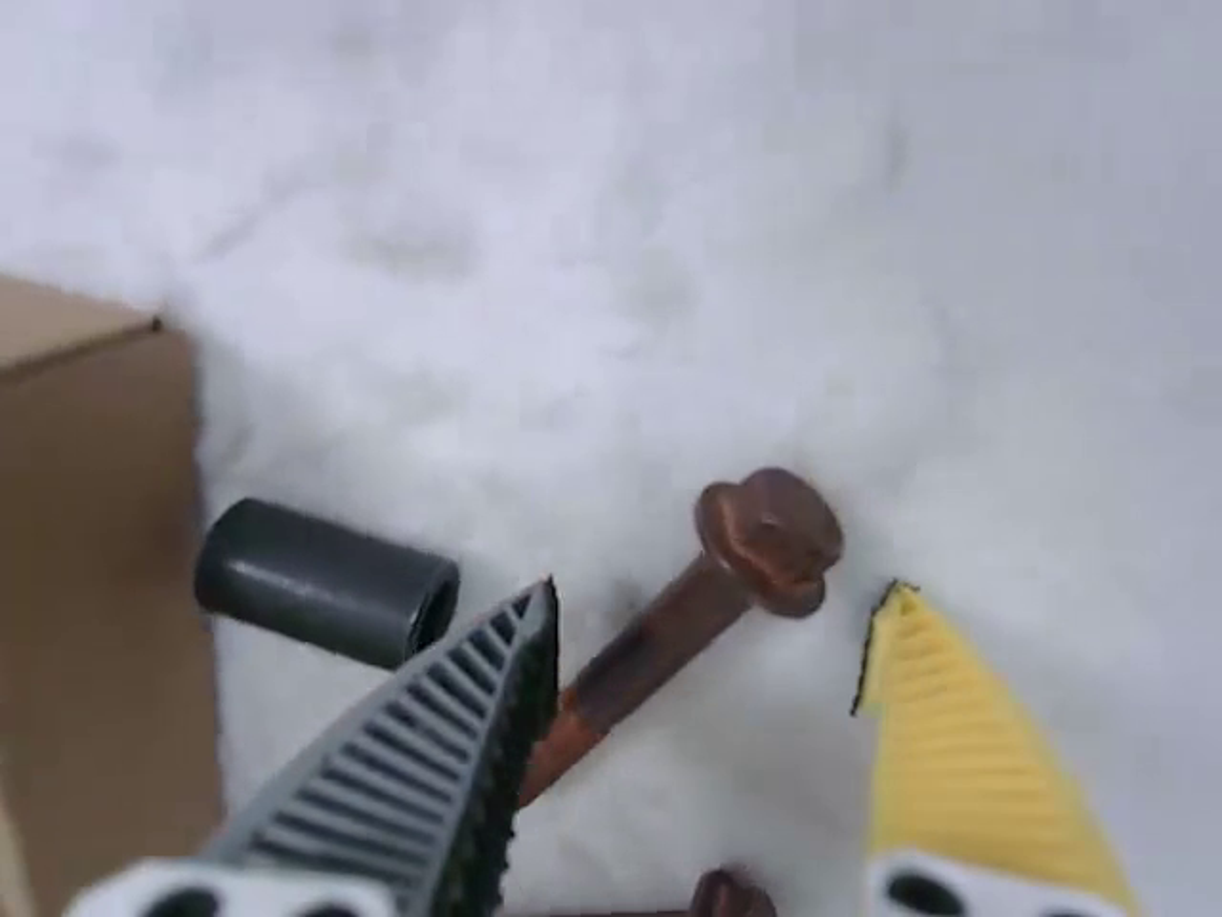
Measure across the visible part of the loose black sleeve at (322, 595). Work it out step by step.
Physical size ≈ 2.0 cm
Edge pixels: (308, 643), (344, 526)
Size in the image = √((344 - 308)² + (643 - 526)²) = 122 px
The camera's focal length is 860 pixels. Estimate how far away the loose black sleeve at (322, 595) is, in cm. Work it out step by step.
Distance from the camera = focal length · physical size / size in the image = 860 · 2.0 / 122 = 14.1 cm
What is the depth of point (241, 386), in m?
0.15
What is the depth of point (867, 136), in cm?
11.5
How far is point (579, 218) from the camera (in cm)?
12.7
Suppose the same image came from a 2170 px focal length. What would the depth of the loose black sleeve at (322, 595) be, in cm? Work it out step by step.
Distance from the camera = focal length · physical size / size in the image = 2170 · 2.0 / 122 = 35.6 cm
